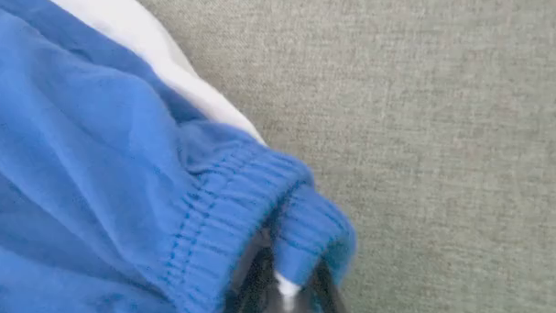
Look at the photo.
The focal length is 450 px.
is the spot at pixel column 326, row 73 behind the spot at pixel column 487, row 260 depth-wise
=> yes
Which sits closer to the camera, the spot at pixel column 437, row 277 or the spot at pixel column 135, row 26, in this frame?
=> the spot at pixel column 437, row 277
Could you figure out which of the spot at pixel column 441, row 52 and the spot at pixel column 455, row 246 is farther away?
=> the spot at pixel column 441, row 52
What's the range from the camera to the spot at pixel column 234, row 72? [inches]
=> around 7 in
